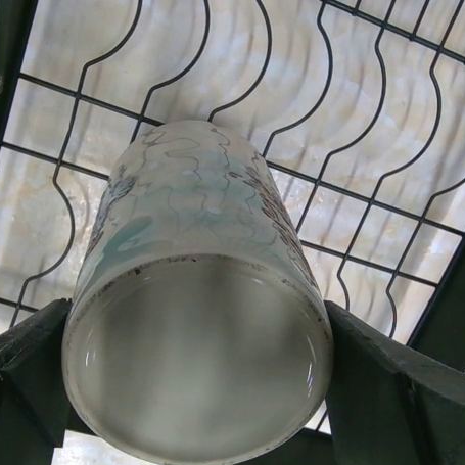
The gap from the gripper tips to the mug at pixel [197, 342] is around 4 cm.
